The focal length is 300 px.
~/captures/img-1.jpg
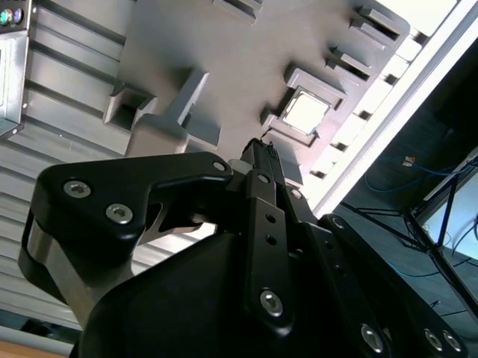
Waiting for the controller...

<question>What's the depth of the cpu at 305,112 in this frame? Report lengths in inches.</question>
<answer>I'd estimate 10.9 inches.</answer>
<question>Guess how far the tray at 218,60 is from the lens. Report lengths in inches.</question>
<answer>It's roughly 10.5 inches from the lens.</answer>
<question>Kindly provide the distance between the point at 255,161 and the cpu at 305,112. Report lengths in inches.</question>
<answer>Estimated: 6.0 inches.</answer>
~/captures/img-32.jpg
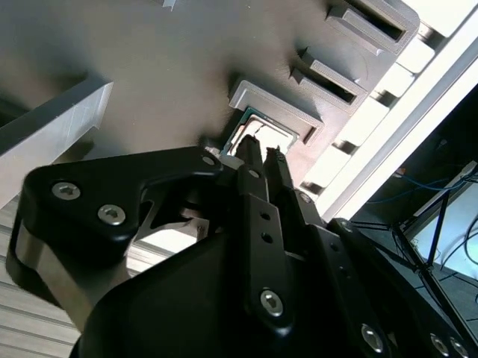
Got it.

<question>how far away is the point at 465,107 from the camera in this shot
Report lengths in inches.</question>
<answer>I'd estimate 41.8 inches.</answer>
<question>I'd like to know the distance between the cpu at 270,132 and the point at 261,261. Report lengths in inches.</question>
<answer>They're about 4.7 inches apart.</answer>
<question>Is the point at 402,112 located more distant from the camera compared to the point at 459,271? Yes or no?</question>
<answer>no</answer>
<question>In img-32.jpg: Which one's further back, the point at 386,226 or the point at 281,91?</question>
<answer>The more distant is the point at 386,226.</answer>
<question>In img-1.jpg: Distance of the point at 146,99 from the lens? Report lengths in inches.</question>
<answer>Depth: 10.9 inches.</answer>
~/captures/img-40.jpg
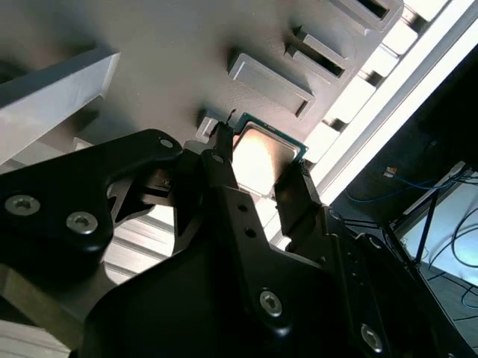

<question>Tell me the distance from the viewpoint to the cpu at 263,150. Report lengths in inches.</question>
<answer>Its depth is about 5.7 inches.</answer>
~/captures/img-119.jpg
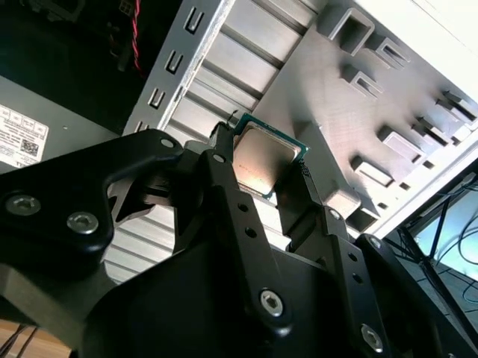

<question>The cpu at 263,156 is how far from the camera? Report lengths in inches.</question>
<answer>Its depth is about 5.8 inches.</answer>
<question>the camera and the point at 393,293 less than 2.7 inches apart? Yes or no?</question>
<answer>no</answer>
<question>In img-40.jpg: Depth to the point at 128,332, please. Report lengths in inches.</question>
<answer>It's roughly 2.1 inches from the lens.</answer>
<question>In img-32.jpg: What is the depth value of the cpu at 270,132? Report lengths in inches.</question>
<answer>It's roughly 7.1 inches from the lens.</answer>
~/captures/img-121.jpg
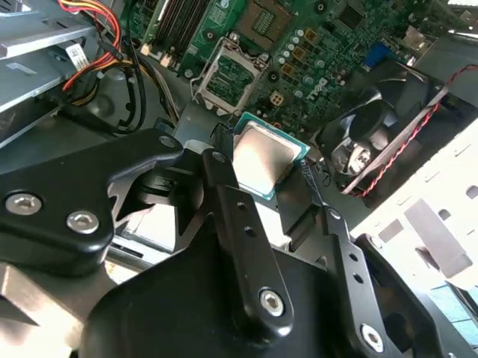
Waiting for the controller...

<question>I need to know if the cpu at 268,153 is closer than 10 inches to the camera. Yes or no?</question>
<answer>yes</answer>
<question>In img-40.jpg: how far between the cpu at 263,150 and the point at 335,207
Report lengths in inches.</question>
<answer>About 50.6 inches.</answer>
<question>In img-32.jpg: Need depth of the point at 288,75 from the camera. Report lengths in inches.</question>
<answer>The camera is 6.9 inches from the point at 288,75.</answer>
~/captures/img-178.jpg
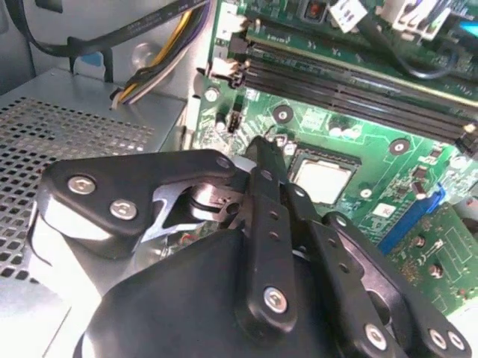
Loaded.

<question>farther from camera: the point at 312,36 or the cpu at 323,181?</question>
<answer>I'd go with the cpu at 323,181.</answer>
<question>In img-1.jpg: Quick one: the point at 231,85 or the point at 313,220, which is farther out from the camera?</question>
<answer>That would be the point at 231,85.</answer>
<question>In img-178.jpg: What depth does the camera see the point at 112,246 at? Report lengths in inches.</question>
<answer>Approximately 2.5 inches.</answer>
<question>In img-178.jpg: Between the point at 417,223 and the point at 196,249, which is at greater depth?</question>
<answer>The point at 417,223 sits farther back.</answer>
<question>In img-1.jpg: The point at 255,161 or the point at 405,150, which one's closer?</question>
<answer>That would be the point at 255,161.</answer>
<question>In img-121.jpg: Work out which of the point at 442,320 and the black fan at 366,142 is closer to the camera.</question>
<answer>The point at 442,320, by the look of it.</answer>
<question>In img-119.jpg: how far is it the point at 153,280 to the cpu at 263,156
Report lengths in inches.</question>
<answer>It comes to 3.8 inches.</answer>
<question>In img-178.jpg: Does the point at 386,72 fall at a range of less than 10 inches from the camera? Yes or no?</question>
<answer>yes</answer>
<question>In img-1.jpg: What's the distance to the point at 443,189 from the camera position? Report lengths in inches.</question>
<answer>The point at 443,189 sits about 45.6 inches away.</answer>
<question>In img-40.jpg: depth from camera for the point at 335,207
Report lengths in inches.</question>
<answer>53.0 inches, roughly.</answer>
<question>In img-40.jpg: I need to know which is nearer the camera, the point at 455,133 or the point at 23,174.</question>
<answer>The point at 23,174 sits closer.</answer>
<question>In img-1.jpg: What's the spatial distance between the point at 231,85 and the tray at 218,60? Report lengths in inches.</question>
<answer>I get 1.0 inches.</answer>
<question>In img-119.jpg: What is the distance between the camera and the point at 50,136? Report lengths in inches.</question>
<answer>Its depth is about 7.4 inches.</answer>
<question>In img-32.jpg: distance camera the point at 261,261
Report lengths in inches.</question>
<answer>Its depth is about 2.9 inches.</answer>
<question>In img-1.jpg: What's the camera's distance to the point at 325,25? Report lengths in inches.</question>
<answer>Maybe 9.8 inches.</answer>
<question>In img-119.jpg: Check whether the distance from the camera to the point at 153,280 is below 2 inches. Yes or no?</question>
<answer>no</answer>
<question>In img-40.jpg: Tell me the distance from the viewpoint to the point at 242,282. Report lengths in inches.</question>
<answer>About 2.6 inches.</answer>
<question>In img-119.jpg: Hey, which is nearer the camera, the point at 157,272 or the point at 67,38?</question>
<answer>The point at 157,272 is closer to the camera.</answer>
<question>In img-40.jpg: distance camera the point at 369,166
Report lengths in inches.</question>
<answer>That's 48.3 inches.</answer>
